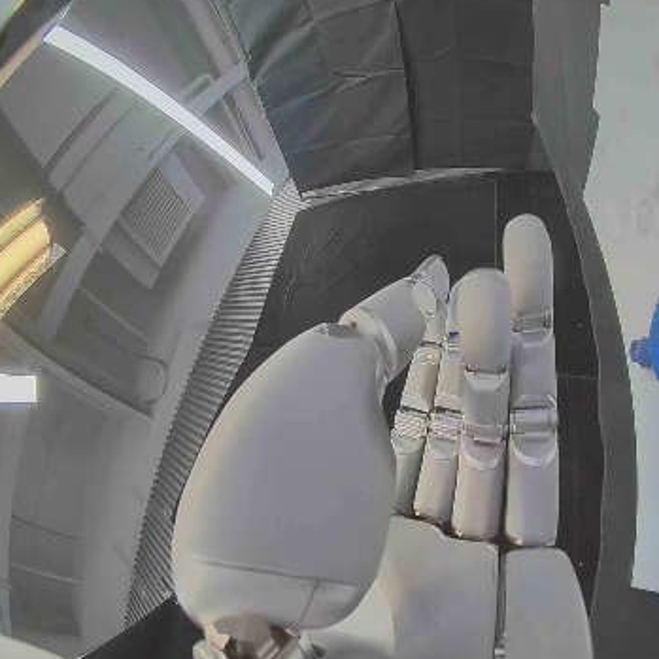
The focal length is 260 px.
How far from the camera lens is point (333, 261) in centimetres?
119.0

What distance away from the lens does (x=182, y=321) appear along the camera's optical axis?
186.3 centimetres

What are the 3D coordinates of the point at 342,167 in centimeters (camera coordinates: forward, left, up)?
(132.0, -5.7, 71.9)

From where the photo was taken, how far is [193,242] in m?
2.151

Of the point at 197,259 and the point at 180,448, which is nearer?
the point at 180,448

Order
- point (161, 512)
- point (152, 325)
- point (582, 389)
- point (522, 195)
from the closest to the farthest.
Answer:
point (582, 389), point (522, 195), point (161, 512), point (152, 325)

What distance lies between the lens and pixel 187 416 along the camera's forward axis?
1.387m

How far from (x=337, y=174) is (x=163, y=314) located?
163.0 cm

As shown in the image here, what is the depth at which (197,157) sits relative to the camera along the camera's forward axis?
81.73 inches

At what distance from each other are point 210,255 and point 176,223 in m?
0.426

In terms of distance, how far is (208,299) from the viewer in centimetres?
182.1

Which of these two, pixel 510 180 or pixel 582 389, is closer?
pixel 582 389

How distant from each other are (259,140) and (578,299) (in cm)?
281.8

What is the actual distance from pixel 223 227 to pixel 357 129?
1.479m

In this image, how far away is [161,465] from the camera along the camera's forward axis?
136.6 cm

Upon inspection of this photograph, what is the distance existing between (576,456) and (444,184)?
109.3 centimetres

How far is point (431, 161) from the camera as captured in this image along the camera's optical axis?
3.850 ft

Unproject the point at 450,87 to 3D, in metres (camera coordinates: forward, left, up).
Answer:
(0.876, -0.493, 0.878)

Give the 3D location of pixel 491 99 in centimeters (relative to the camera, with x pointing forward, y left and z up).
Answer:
(82.8, -67.5, 85.0)

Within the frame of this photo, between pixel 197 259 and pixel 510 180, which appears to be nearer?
pixel 510 180

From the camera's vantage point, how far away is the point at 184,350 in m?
1.790

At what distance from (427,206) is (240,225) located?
1.565m

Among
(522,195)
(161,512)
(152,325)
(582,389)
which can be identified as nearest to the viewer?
(582,389)
